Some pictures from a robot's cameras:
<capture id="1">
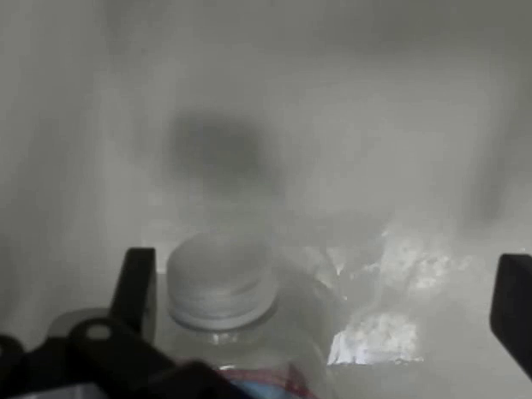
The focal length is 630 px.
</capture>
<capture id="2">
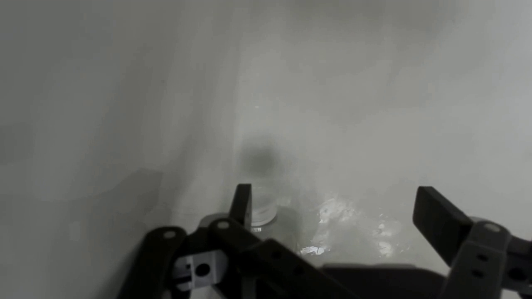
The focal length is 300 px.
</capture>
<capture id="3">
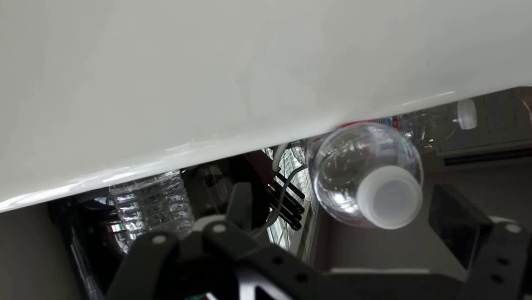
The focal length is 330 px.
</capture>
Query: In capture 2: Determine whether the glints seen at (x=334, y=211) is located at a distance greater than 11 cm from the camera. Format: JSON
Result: {"answer": true}
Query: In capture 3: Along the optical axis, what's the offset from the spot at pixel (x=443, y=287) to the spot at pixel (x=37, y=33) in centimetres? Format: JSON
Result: {"answer_cm": 12.5}
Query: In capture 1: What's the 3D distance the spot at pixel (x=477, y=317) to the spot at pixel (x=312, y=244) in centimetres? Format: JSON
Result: {"answer_cm": 5.5}
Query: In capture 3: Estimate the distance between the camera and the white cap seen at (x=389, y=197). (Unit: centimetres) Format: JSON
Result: {"answer_cm": 15.6}
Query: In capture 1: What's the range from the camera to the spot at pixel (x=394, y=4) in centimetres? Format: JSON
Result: {"answer_cm": 16.0}
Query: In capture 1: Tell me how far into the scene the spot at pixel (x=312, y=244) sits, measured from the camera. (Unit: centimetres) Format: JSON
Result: {"answer_cm": 19.4}
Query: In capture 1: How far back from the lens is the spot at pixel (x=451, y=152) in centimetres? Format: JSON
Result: {"answer_cm": 17.8}
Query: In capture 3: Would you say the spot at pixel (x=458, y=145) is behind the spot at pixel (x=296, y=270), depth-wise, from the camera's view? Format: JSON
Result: {"answer": true}
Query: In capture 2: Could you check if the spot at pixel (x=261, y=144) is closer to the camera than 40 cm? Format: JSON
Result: {"answer": true}
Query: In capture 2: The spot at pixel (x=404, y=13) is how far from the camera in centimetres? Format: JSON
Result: {"answer_cm": 19.0}
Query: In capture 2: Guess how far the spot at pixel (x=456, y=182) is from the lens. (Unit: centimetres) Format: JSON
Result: {"answer_cm": 22.6}
